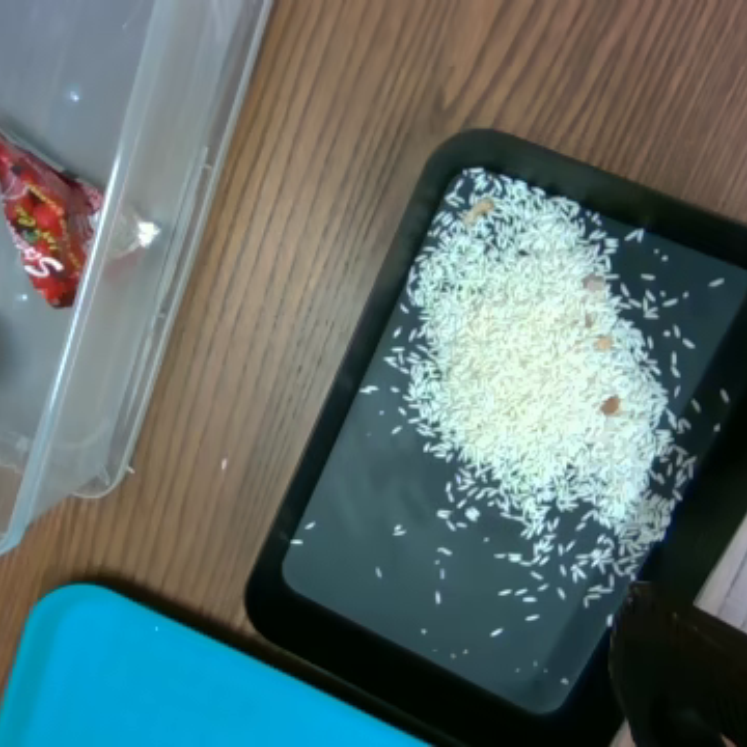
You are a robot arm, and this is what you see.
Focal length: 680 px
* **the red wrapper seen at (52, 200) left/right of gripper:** left
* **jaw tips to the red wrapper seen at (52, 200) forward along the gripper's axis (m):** 0.28
